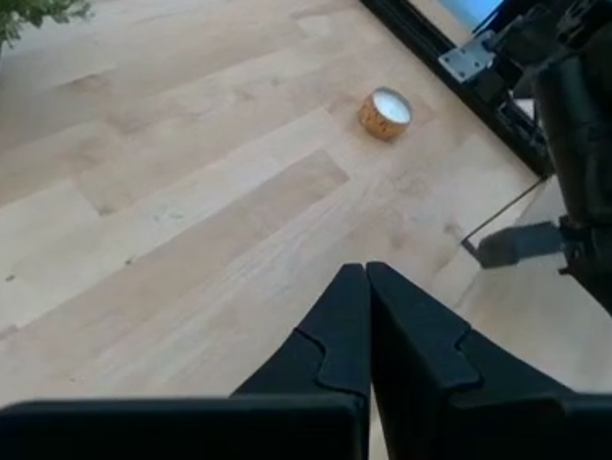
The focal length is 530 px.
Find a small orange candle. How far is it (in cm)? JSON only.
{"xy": [386, 115], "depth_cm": 63.1}
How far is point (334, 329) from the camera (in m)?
0.075
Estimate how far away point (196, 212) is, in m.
0.485
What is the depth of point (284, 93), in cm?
62.7
